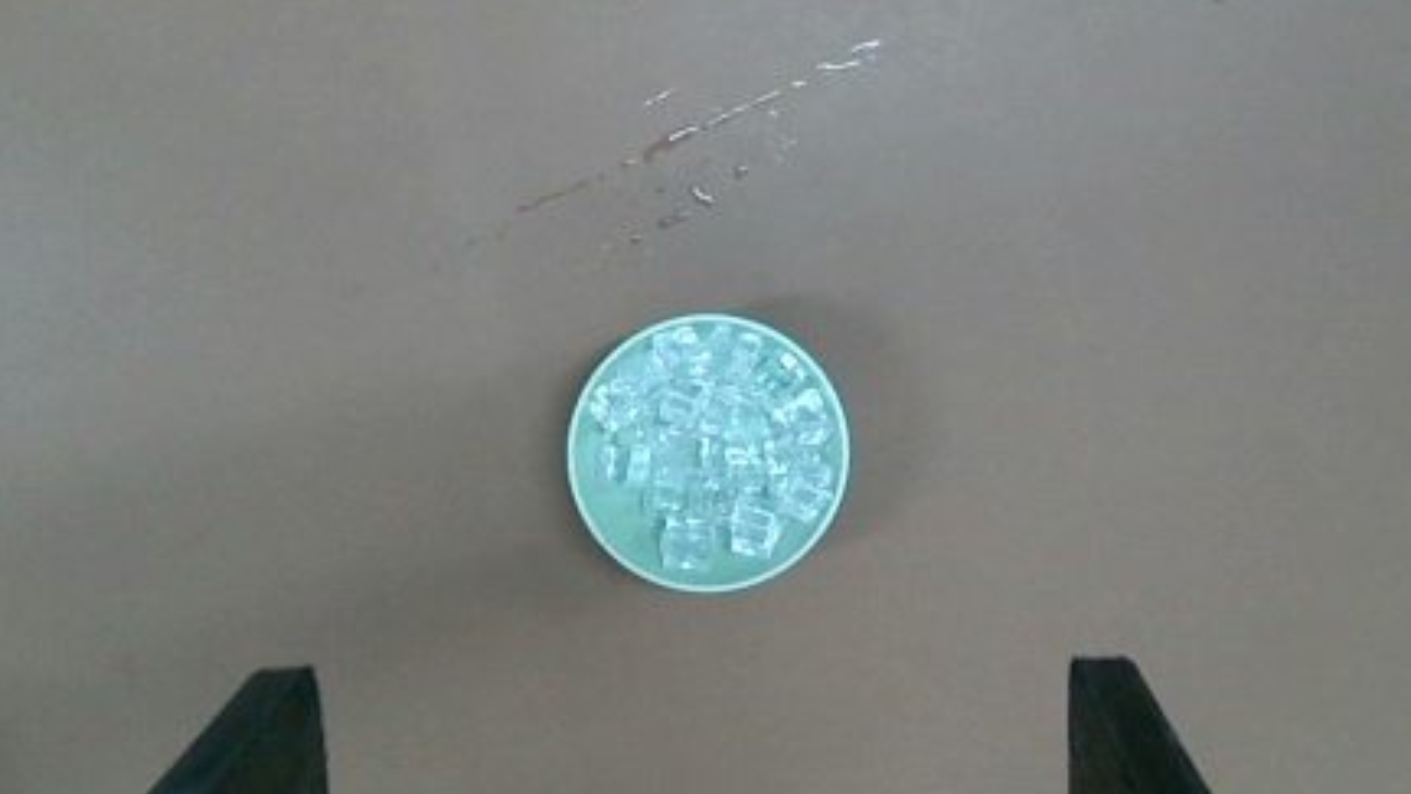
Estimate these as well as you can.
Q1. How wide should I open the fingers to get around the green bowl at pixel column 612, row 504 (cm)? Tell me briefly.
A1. Close to 13.6 cm.

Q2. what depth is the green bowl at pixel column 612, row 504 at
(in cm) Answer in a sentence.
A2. That's 61.7 cm.

